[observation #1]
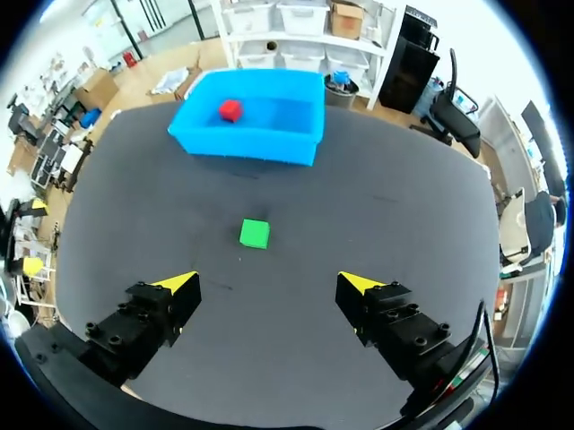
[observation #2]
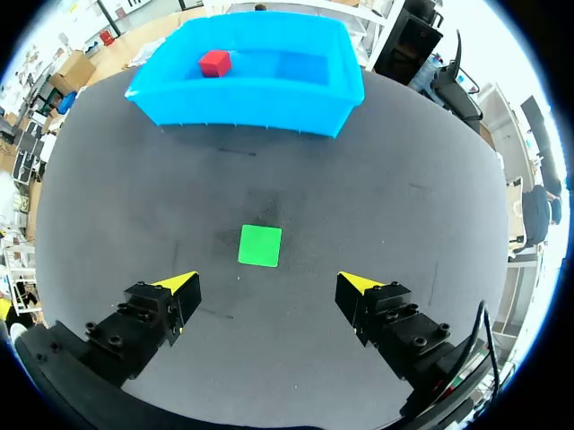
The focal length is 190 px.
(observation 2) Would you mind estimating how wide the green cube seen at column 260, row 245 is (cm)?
approximately 2.9 centimeters
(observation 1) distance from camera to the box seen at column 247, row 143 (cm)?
approximately 25.1 centimeters
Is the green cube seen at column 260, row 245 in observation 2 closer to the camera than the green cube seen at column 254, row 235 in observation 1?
yes
